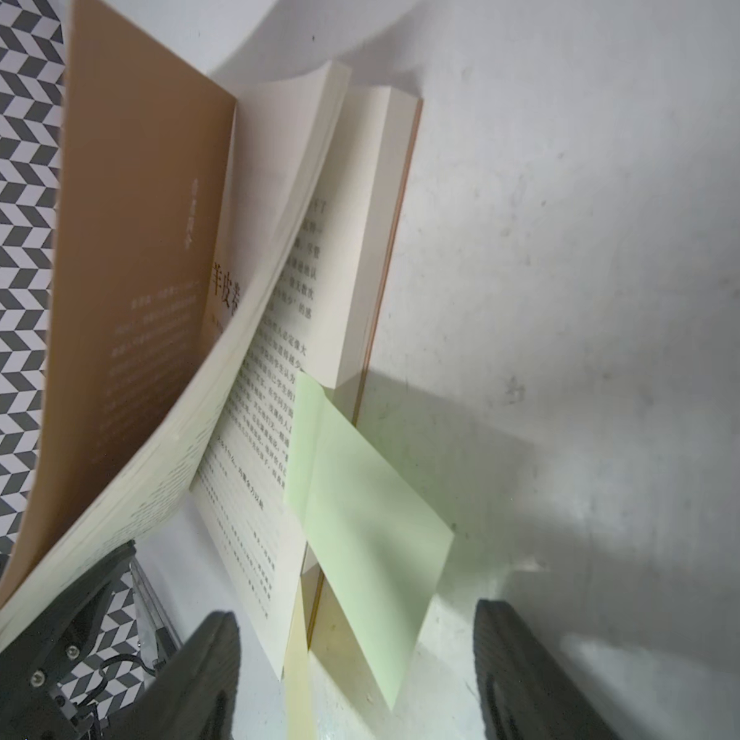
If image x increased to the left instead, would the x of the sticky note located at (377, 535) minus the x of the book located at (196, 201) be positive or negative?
negative
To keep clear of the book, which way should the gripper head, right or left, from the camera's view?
right
